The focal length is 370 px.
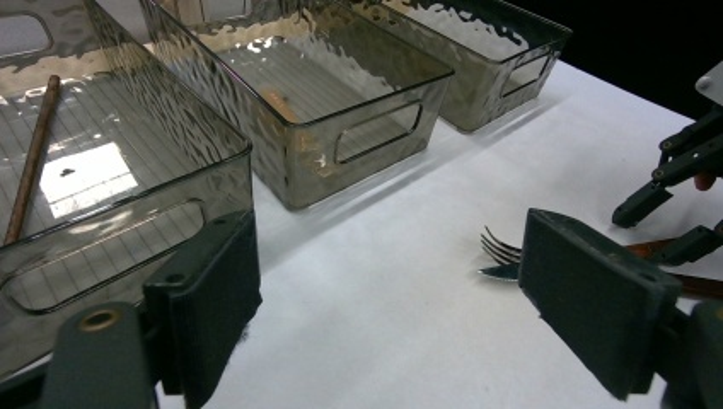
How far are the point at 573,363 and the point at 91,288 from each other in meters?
0.26

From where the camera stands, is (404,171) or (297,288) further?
(404,171)

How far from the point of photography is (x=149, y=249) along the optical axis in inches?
8.91

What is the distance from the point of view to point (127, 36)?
0.873 feet

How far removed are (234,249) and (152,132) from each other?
273 mm

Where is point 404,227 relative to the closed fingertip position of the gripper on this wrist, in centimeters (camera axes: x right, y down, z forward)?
(2.2, 0.9, 15.8)

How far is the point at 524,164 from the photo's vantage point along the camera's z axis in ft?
1.13

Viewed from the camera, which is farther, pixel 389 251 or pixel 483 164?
pixel 483 164

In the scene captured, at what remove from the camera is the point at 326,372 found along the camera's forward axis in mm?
195

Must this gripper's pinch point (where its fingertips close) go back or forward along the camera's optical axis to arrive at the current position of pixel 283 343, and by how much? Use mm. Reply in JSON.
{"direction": "forward", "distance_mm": 89}

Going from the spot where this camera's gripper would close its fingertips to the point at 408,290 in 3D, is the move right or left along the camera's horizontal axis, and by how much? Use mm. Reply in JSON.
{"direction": "right", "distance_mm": 20}

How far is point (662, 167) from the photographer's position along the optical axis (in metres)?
0.27

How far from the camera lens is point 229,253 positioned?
80 millimetres

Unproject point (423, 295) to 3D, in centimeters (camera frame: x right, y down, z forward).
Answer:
(3.9, 5.7, 23.4)

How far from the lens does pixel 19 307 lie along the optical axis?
0.506 ft

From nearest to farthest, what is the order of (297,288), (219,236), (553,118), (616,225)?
(219,236) < (297,288) < (616,225) < (553,118)

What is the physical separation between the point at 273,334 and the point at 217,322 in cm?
14.1

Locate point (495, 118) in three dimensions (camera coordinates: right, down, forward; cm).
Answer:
(14.1, -9.1, 38.9)

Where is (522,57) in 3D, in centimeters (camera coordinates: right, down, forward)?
(14.6, -13.4, 33.3)

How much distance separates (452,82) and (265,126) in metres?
0.20

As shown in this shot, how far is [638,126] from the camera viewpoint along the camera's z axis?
0.42 m

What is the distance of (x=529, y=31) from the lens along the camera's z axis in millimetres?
417

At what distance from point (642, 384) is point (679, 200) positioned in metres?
0.36

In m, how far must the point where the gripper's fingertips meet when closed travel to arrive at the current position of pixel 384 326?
0.12

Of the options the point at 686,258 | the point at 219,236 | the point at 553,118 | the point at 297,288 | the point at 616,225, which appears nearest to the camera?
the point at 219,236

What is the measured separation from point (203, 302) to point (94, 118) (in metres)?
0.32

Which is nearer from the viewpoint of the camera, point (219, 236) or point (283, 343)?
point (219, 236)
